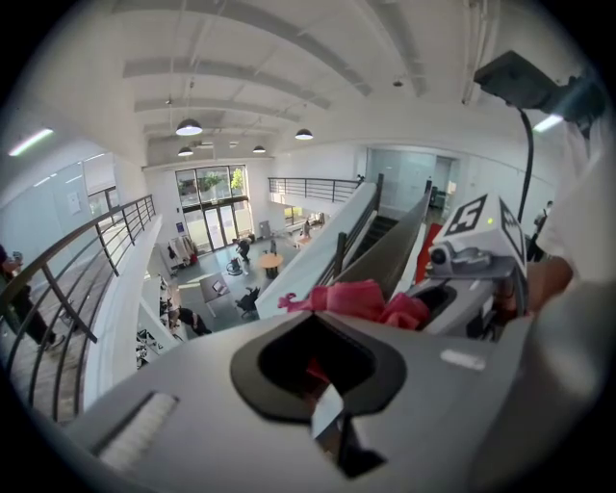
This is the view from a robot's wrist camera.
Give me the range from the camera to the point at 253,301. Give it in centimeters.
360.7
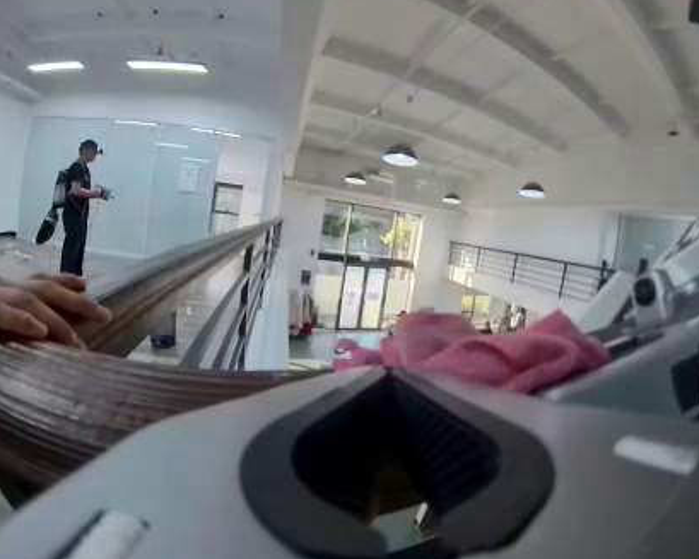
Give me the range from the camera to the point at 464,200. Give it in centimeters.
726.5
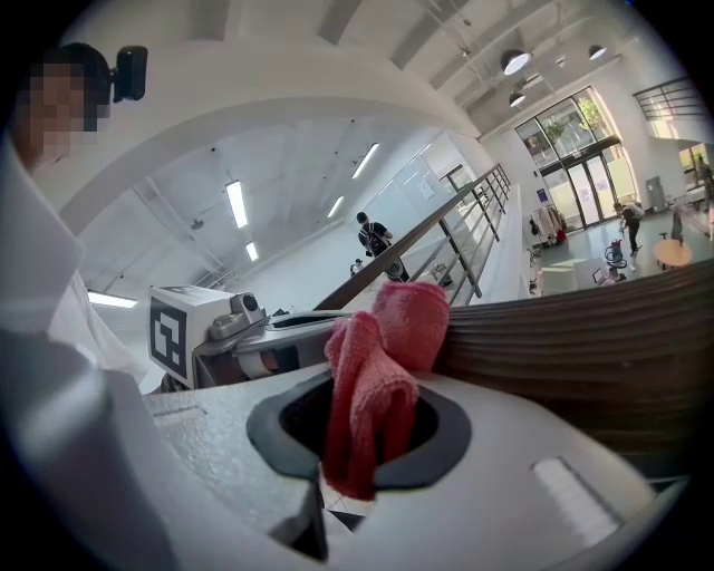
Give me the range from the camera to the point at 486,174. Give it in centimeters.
252.2
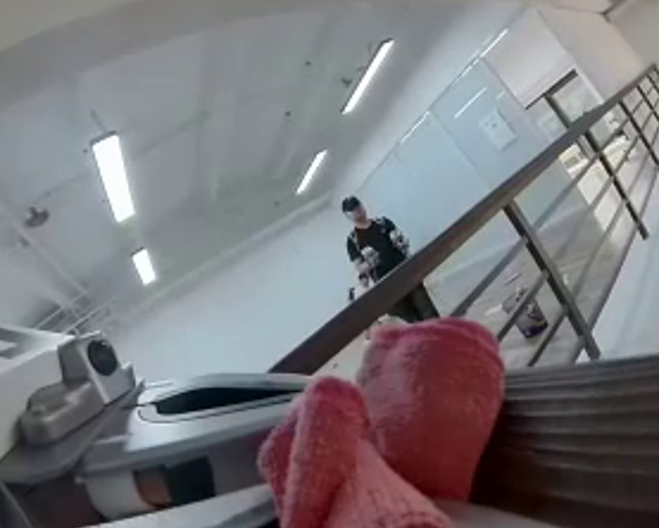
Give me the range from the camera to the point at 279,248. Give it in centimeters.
626.0
